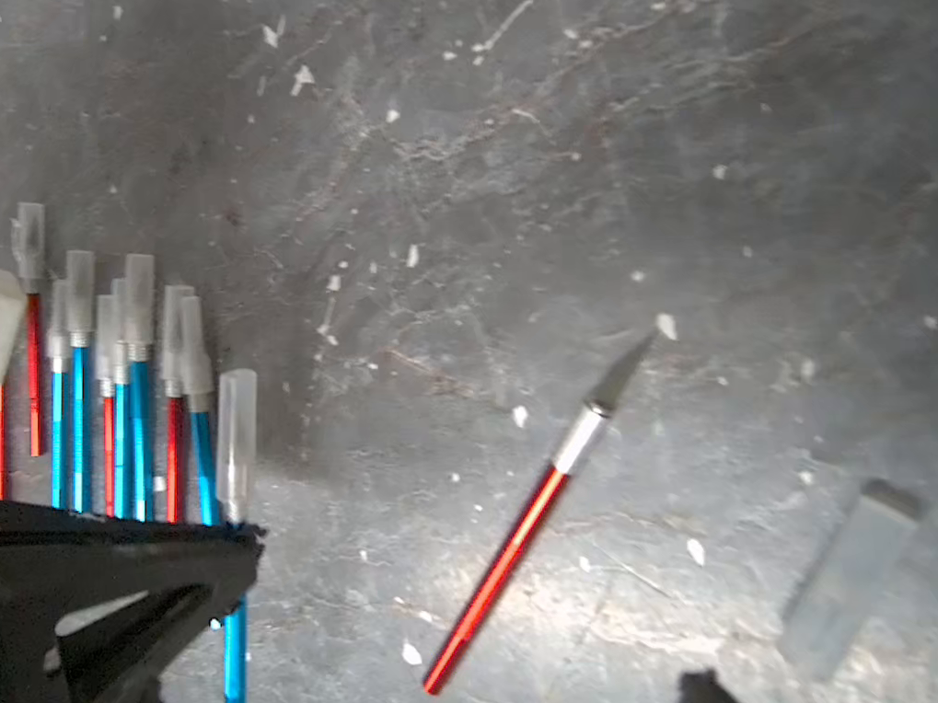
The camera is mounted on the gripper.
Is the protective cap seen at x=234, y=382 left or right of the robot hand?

left

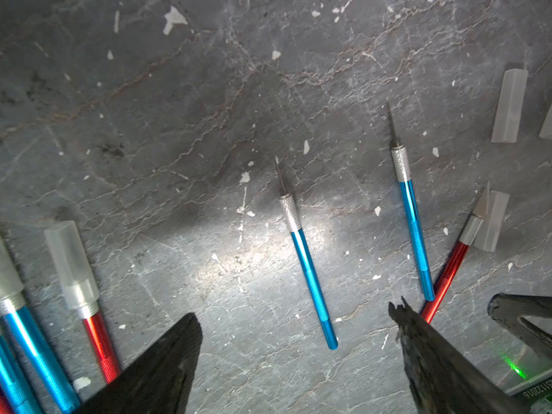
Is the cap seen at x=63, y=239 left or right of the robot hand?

left

